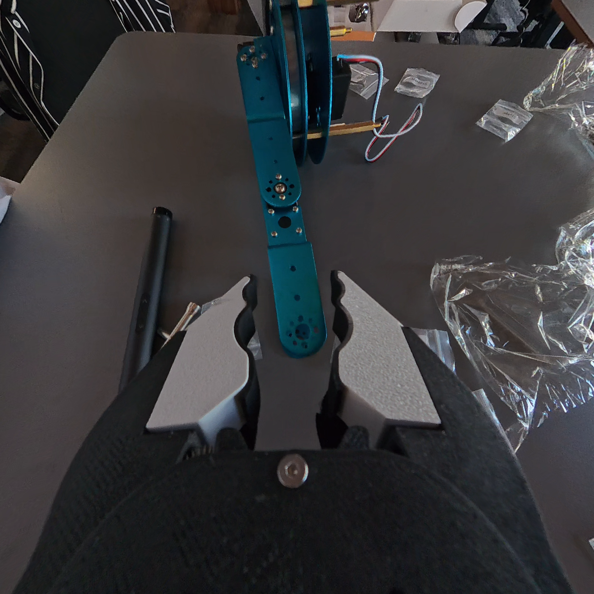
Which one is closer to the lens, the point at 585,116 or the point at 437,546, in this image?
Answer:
The point at 437,546.
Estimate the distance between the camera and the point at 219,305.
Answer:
Around 4.2 inches.
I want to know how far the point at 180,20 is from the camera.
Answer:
96.3 inches, roughly.
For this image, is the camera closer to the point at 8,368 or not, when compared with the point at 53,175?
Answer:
yes
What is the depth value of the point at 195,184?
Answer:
Approximately 9.6 inches.
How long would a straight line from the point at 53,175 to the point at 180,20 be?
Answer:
About 138.4 inches apart.
